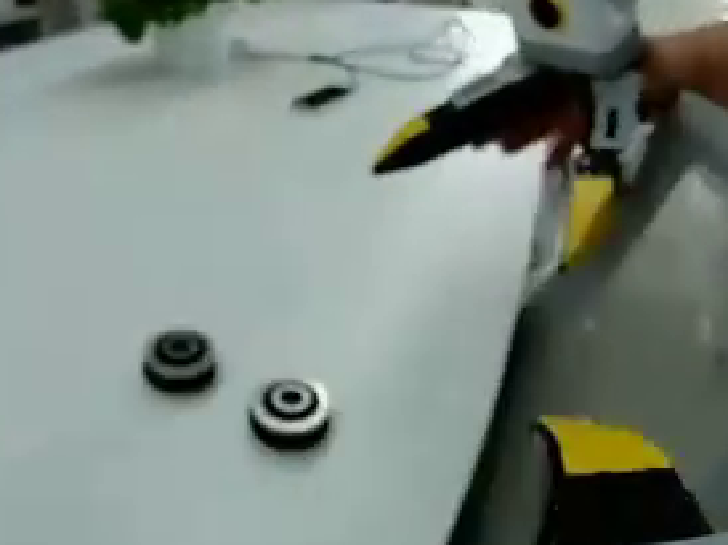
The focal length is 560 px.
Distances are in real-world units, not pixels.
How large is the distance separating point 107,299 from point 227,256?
102 millimetres

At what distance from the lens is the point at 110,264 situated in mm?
408

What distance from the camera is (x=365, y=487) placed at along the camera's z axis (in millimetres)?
275

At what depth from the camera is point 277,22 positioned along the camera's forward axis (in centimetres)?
137.8

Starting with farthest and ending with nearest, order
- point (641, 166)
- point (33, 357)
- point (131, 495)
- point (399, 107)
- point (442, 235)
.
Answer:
point (399, 107)
point (442, 235)
point (641, 166)
point (33, 357)
point (131, 495)

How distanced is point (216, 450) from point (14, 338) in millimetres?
164

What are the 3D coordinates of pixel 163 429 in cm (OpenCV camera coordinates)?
(-10.4, 8.9, 28.7)

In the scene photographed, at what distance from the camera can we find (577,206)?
278 mm

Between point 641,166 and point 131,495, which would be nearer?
point 131,495

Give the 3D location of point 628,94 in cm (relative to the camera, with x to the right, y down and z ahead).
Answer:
(16.0, -9.4, 29.5)

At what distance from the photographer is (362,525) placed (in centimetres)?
25.6

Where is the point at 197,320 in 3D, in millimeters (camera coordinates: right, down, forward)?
(-110, 34, 368)

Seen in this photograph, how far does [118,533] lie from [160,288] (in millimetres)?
203

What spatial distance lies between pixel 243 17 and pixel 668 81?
1380 millimetres

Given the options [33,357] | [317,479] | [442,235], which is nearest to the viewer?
[317,479]

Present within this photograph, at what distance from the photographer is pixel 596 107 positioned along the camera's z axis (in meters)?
0.294

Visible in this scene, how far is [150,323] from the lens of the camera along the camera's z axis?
358 mm

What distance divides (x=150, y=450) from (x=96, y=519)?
0.051 metres

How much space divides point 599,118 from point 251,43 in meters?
0.992

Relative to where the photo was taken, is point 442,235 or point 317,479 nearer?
point 317,479

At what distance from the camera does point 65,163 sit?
0.557m

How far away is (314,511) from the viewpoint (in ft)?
0.852

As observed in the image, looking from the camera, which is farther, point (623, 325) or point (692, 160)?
point (623, 325)
